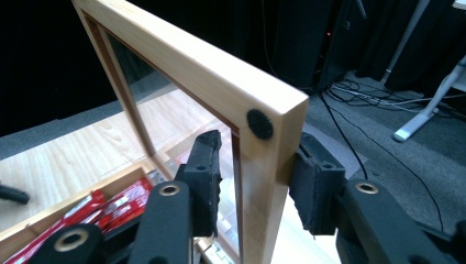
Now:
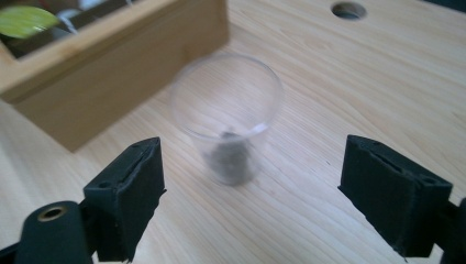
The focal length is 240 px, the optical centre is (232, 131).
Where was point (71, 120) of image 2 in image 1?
out of view
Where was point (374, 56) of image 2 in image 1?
out of view
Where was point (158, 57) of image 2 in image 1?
out of view
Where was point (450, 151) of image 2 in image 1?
out of view
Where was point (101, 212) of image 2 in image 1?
on the gripper
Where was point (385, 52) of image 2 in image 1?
out of view
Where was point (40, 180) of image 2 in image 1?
out of view
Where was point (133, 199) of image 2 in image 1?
on the gripper
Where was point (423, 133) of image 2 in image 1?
out of view
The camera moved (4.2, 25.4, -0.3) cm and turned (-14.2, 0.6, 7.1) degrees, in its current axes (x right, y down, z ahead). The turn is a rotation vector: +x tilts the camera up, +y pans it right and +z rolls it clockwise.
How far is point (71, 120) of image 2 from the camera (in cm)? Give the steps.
In image 1: out of view, so can't triangulate
Estimated depth ≈ 21.7 cm
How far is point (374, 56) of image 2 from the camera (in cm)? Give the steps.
In image 1: out of view, so can't triangulate
Estimated depth ≈ 29.3 cm
